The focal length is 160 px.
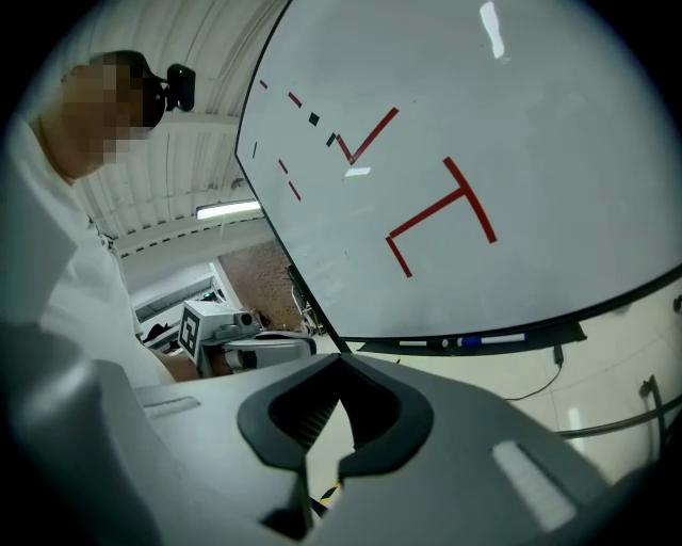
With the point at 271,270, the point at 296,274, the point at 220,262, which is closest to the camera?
the point at 296,274

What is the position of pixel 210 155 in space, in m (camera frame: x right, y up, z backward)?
(-1.386, 1.233, -1.188)

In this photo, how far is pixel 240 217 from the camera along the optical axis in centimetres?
238.2

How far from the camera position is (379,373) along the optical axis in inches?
2.97

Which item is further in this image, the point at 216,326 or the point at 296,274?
the point at 296,274

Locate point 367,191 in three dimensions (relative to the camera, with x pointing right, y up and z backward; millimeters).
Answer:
(43, 137, -255)

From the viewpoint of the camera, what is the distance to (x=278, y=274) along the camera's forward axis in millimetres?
3352

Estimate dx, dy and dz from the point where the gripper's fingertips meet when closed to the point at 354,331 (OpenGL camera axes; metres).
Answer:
(0.045, -0.125, -0.357)

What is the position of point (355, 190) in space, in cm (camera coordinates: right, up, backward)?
(2.5, 14.6, -26.9)

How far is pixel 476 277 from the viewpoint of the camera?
0.628ft

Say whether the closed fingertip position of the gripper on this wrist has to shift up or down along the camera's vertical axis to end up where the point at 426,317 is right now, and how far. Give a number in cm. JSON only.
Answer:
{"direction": "down", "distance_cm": 3.3}

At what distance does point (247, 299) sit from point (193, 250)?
116.35 inches

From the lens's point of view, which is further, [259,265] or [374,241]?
[259,265]

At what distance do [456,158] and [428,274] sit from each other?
17.3 centimetres

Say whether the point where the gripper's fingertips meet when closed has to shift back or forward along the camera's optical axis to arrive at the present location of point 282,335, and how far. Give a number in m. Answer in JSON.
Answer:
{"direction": "forward", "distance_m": 0.089}

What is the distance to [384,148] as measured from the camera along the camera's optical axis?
7.97 inches

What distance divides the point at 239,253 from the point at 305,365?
4894mm

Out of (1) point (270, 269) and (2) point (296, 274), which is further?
(1) point (270, 269)

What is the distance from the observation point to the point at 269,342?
0.16 m

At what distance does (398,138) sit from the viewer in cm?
18.2

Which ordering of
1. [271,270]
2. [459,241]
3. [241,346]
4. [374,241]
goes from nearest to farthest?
[241,346]
[459,241]
[374,241]
[271,270]

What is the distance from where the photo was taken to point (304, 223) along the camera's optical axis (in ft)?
1.33

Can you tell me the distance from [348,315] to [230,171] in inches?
86.67

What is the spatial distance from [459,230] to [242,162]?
2.474 ft

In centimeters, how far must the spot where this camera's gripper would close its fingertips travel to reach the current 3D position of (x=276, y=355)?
8.1

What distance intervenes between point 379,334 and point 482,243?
30.7 cm

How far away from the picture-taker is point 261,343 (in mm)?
152
